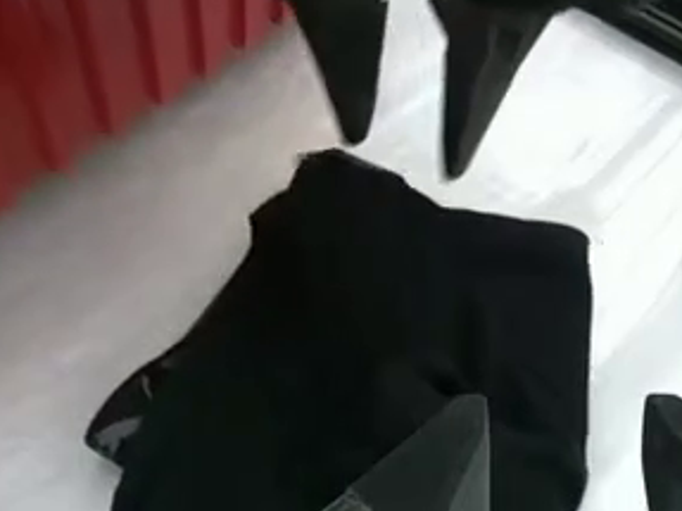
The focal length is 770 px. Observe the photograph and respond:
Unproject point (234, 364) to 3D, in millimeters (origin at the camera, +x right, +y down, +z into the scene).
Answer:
(-41, 44, 320)

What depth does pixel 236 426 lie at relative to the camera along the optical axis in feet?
0.989

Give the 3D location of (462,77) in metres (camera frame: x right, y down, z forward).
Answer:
(0.039, -0.057, 0.248)

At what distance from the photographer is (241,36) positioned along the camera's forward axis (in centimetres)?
40.2

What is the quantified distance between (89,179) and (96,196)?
13 millimetres

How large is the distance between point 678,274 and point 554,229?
77 millimetres

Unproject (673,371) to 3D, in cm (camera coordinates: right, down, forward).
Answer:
(16.1, 5.6, 34.9)

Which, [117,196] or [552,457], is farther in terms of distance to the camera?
[117,196]

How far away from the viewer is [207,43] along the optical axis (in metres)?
0.377

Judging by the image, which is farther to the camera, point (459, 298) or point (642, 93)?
point (642, 93)

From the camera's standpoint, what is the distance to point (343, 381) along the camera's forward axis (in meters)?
0.314

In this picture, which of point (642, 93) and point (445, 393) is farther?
point (642, 93)

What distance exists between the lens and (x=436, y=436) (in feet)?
0.296

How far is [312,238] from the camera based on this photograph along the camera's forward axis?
1.178 feet

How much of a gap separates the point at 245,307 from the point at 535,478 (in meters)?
0.141

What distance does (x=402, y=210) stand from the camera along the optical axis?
0.372 meters

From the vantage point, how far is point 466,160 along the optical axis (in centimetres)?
27.5

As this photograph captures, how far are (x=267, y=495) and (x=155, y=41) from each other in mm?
190

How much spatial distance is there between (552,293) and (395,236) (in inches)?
3.15

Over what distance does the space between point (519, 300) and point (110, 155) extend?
22.5cm

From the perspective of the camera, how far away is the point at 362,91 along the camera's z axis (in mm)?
302
